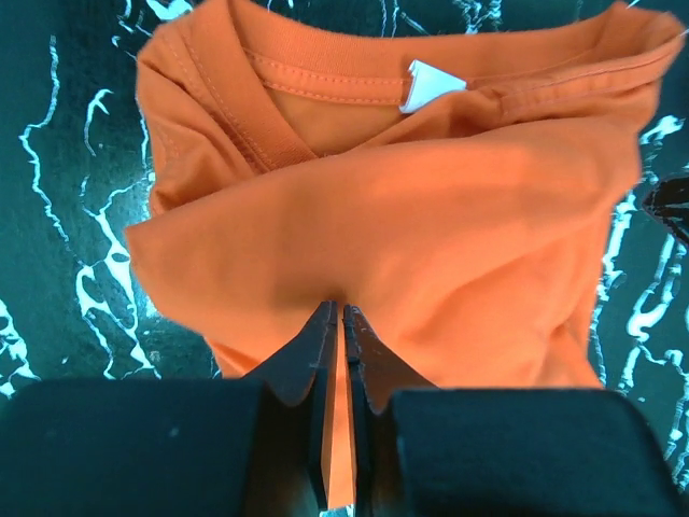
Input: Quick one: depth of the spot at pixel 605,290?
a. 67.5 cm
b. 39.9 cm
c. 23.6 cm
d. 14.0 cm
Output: c
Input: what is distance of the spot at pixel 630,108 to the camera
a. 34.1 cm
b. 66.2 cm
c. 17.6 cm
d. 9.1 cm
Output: c
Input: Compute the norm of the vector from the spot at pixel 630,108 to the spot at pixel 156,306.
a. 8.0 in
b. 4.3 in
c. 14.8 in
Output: a
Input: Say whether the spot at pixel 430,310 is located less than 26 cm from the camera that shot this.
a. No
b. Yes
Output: b
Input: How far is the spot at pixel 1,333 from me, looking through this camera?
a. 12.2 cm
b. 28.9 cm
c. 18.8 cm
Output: c
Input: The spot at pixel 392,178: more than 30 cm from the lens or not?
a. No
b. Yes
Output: a
